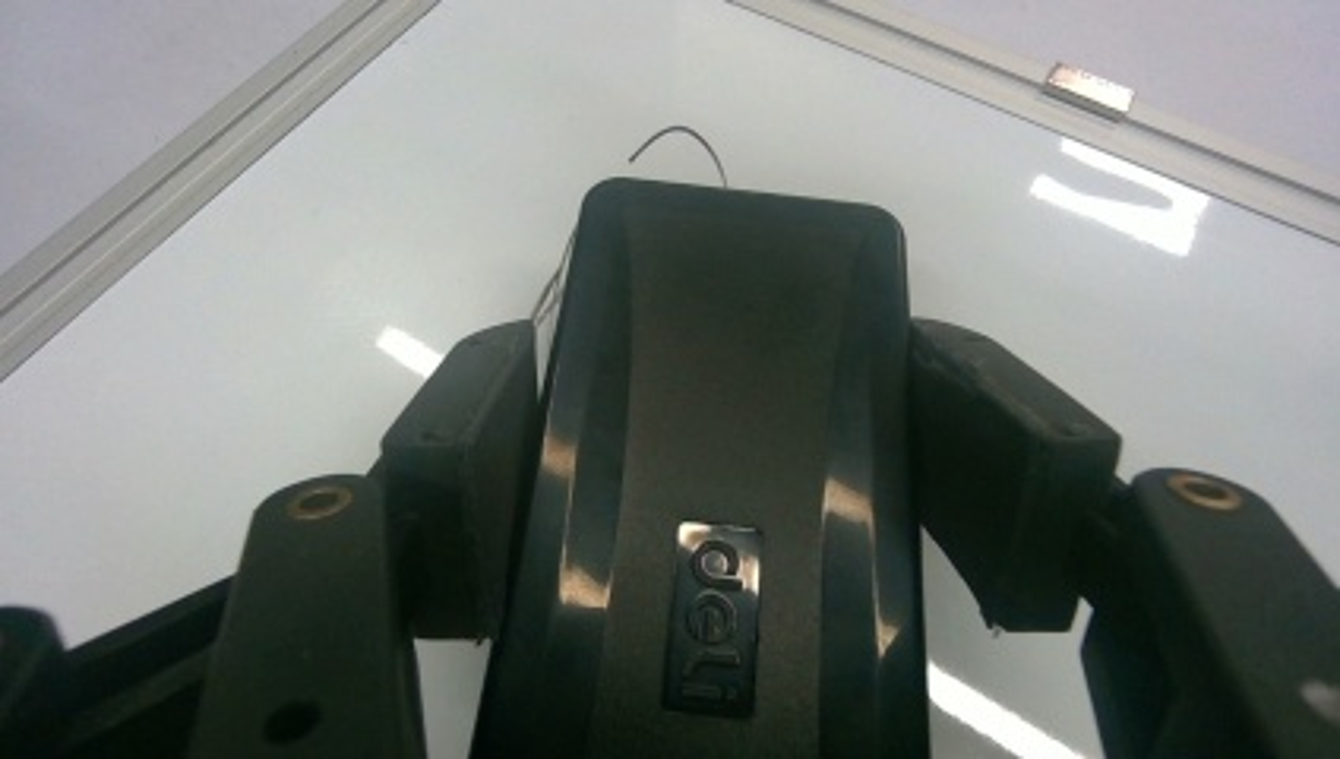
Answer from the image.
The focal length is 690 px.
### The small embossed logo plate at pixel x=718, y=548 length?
My estimate is 0.019 metres.

